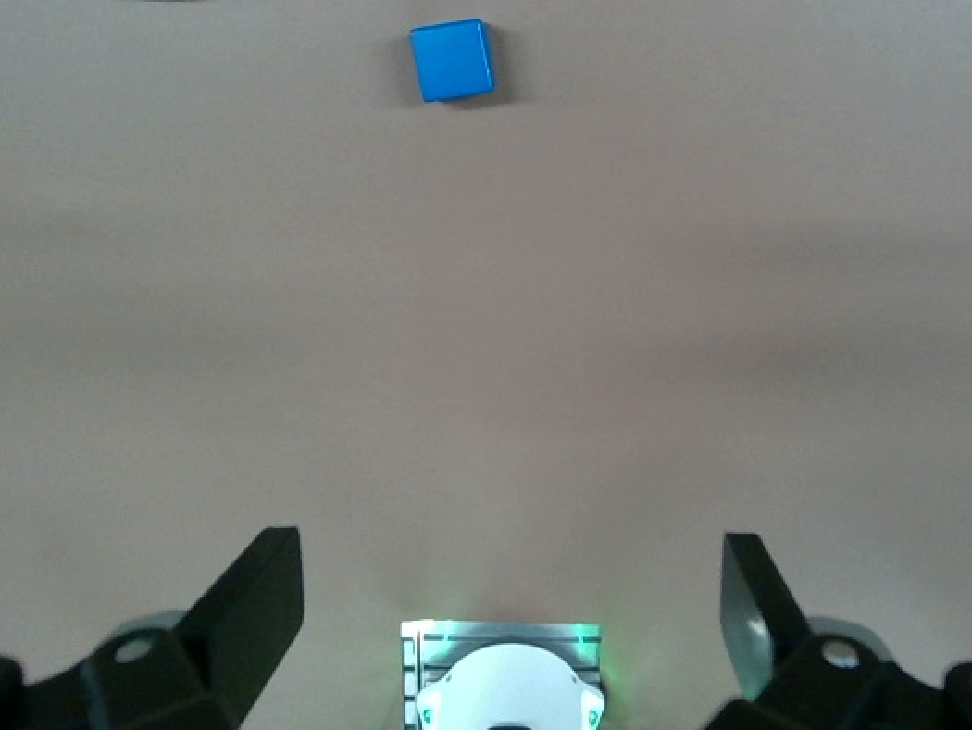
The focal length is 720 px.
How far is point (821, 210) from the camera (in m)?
0.58
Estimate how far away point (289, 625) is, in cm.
14.4
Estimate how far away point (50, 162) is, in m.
0.55
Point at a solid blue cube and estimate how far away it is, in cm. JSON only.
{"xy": [454, 63], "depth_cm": 49.1}
